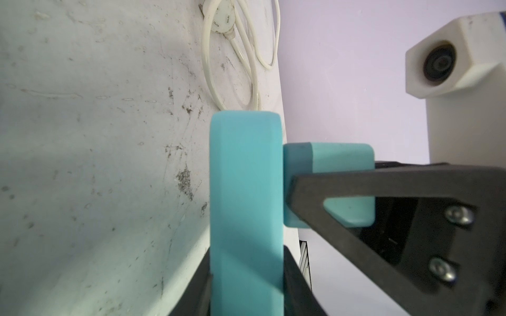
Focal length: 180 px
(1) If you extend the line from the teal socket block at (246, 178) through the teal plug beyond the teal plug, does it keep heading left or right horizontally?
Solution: Right
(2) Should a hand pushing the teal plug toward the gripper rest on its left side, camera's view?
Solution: No
